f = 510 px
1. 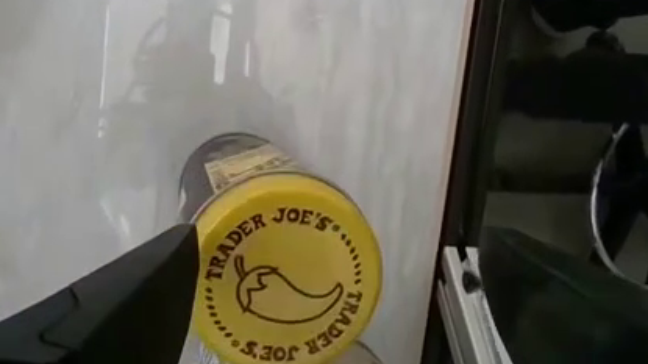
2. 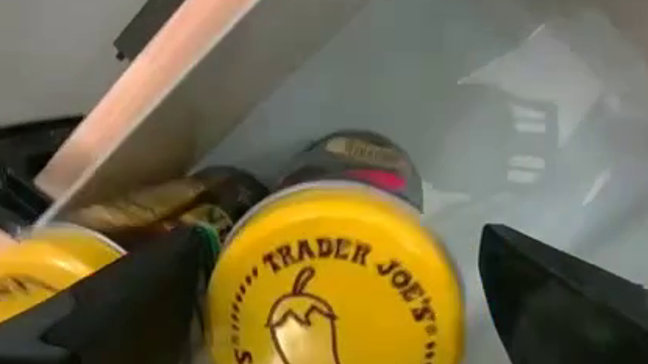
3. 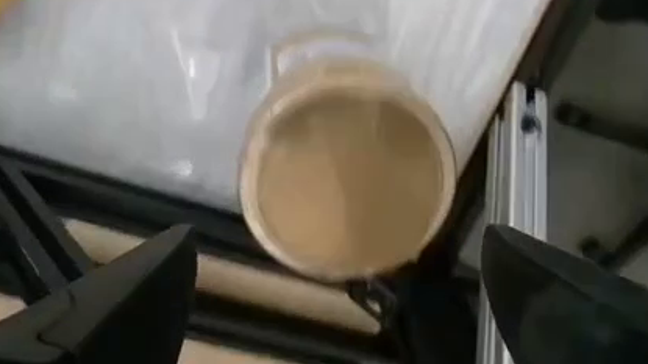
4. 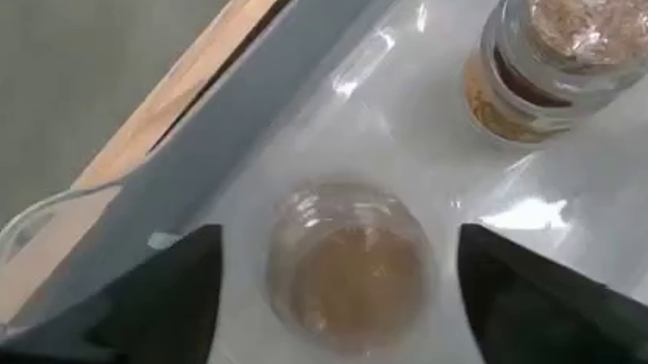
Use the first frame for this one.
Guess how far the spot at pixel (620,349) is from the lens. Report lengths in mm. 70
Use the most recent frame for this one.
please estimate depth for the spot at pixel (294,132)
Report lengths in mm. 179
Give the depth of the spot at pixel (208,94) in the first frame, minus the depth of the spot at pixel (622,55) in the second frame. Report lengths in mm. 37
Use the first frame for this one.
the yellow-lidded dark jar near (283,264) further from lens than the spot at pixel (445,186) no
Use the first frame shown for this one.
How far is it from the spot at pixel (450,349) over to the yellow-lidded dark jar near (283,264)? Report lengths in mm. 166
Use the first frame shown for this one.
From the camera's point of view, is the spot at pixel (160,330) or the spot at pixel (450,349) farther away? spot at pixel (450,349)
